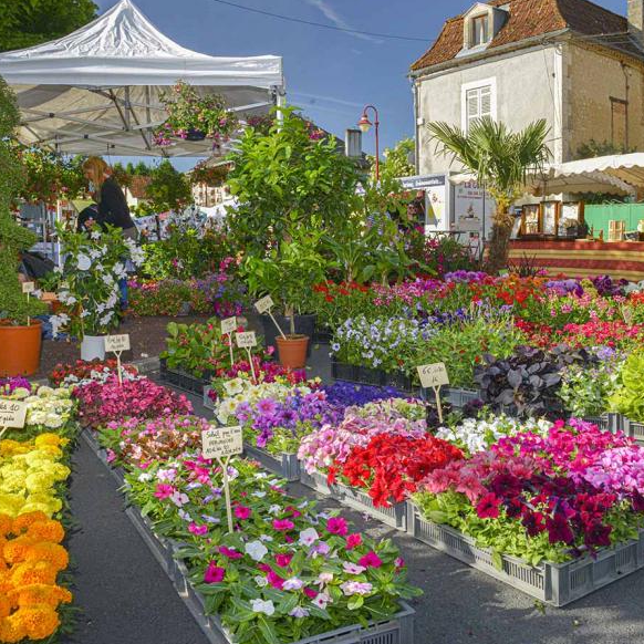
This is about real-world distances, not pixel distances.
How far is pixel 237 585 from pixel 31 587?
696 millimetres

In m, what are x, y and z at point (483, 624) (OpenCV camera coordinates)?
(0.64, 1.20, 2.75)

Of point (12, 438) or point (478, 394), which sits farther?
point (478, 394)

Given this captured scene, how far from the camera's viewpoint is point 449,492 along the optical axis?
10.7 ft

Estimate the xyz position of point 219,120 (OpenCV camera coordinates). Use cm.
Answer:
(-121, -239, 813)

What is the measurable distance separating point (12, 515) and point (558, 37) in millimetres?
19315

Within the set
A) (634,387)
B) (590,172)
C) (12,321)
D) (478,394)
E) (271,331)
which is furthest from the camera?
(590,172)

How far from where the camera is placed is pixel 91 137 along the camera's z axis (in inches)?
466

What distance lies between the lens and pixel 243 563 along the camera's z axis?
8.80ft

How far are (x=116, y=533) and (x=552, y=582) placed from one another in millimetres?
2171

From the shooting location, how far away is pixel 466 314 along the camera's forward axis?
23.1 ft

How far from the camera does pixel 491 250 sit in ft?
37.8

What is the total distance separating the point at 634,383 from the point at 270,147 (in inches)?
162

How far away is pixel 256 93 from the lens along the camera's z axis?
356 inches

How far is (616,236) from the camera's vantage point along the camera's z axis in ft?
45.3

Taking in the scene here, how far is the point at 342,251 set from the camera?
7982 mm

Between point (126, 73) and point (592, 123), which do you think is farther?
point (592, 123)

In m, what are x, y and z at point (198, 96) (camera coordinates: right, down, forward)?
(-1.48, -2.70, 8.25)

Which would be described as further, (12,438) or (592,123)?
(592,123)

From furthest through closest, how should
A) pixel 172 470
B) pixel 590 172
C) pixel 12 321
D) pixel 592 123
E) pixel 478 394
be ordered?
pixel 592 123 → pixel 590 172 → pixel 12 321 → pixel 478 394 → pixel 172 470

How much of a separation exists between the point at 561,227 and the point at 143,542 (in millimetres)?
12467

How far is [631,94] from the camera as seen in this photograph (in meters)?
21.0

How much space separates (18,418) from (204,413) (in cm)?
257
